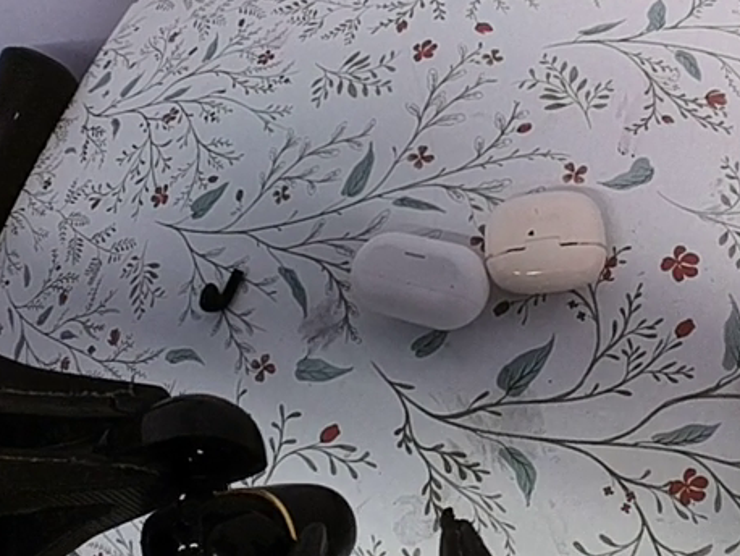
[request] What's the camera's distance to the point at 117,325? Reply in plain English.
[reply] Looks like 34.5 cm.
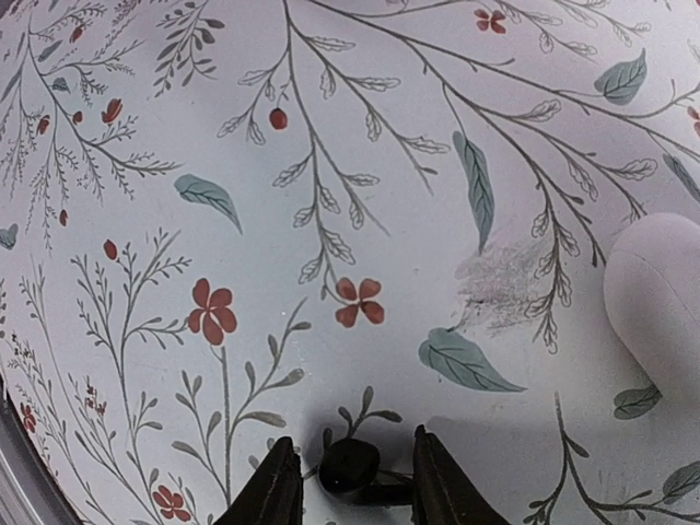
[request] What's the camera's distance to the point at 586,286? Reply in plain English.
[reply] Looks like 9.2 cm.
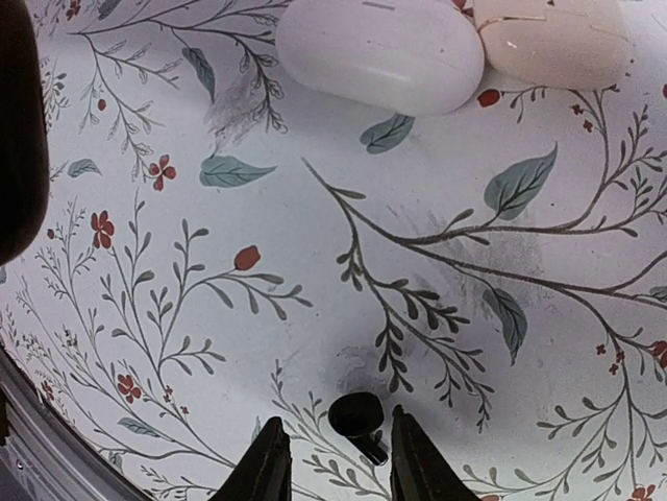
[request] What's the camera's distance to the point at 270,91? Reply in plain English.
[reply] Looks like 12.1 cm.
